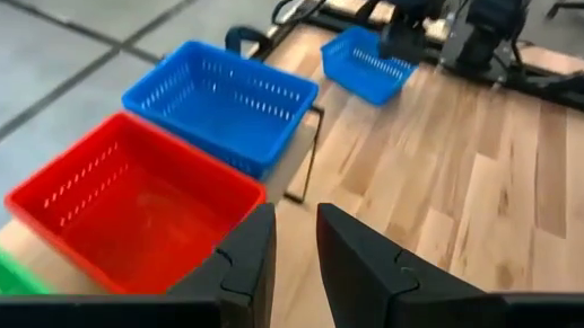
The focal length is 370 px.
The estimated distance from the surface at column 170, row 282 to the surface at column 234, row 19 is 2.306 metres.
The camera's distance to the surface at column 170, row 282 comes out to 0.288 metres.
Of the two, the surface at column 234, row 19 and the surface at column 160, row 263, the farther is the surface at column 234, row 19.
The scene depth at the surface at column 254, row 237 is 0.080 metres.
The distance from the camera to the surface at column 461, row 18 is 0.816 metres.
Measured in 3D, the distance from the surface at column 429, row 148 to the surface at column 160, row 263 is 0.469 metres.
